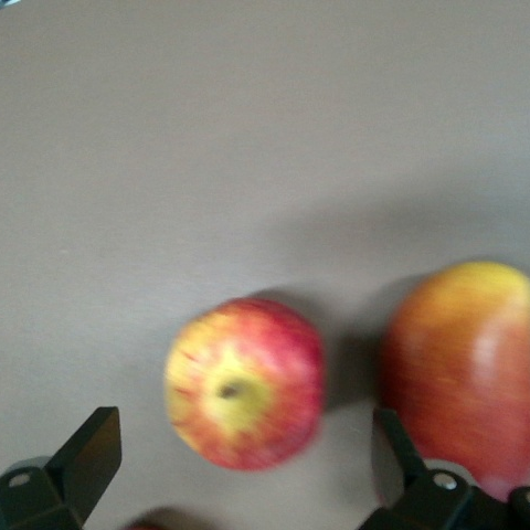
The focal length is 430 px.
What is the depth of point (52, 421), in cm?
24.2
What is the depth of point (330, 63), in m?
0.220
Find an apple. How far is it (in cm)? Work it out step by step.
Location: (245, 361)
Endpoints: (244, 298), (244, 469)
Span in the image = 469 - 298 = 171 px
Actual span ~ 6.8 cm
Depth = focal length * actual span / span in the image = 430 * 6.8 / 171 = 17.1 cm
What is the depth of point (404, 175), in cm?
21.5
